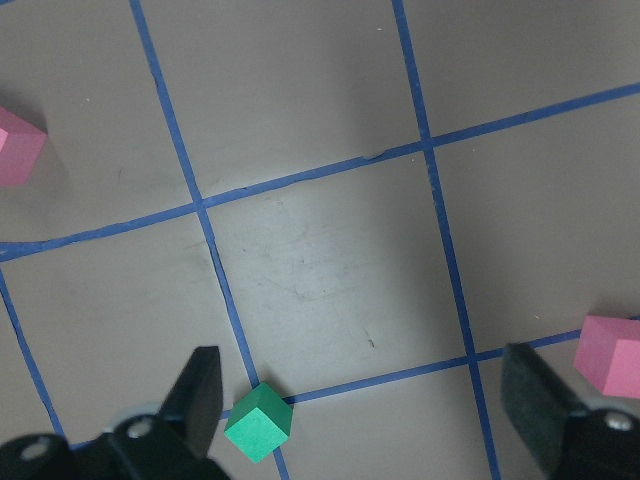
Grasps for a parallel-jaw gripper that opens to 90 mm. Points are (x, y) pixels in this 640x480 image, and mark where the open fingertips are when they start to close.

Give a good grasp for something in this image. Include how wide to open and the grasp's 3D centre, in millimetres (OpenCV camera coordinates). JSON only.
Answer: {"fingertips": [[236, 392], [284, 445]], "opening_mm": 81, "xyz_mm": [-73, 195, 505]}

